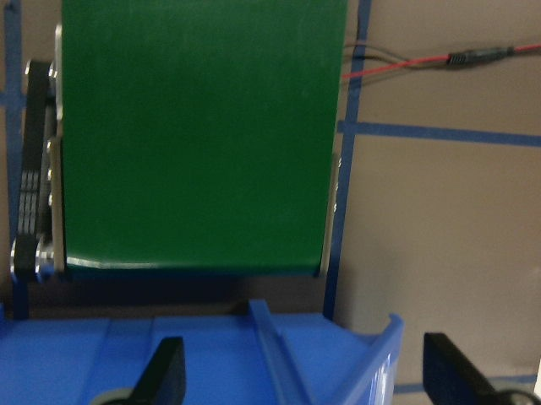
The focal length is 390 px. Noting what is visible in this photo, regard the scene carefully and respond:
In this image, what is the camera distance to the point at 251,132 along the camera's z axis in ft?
0.738

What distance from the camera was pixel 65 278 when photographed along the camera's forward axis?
8.80 inches

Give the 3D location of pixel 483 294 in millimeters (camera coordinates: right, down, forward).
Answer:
(198, 86, 367)

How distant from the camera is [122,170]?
8.44 inches

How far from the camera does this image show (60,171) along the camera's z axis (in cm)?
21.0

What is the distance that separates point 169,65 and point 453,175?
9.88 inches

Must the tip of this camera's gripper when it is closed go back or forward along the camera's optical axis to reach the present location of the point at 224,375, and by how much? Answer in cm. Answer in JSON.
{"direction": "forward", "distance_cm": 7.3}

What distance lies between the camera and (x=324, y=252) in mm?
248

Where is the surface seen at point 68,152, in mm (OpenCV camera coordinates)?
(-107, -26, 206)

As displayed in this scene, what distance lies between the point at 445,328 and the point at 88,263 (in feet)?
1.026

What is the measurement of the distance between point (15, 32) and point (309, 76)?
19.4cm

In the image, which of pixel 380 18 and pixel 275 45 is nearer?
pixel 275 45

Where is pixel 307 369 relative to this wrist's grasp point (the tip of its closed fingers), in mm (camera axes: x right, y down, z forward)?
(9, 43, 76)

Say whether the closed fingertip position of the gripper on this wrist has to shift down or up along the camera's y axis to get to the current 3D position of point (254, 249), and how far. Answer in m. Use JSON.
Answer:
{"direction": "up", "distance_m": 0.029}

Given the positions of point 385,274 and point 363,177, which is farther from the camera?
point 385,274

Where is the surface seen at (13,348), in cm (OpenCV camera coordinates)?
(-16.4, 9.3, 24.8)

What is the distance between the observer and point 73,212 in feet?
0.698

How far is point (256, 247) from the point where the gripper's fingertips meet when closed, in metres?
0.087

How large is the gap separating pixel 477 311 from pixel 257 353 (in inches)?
9.08

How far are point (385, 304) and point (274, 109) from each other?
21.4 centimetres

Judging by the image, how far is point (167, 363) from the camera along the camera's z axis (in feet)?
0.410

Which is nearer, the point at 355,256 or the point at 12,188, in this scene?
the point at 12,188

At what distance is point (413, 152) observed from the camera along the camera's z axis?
0.326m

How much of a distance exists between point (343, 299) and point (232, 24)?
23.6cm

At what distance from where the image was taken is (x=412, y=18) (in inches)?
11.95

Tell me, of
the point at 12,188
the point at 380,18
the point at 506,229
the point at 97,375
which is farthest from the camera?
the point at 506,229

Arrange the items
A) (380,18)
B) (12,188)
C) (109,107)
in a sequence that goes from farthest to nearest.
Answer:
1. (380,18)
2. (12,188)
3. (109,107)
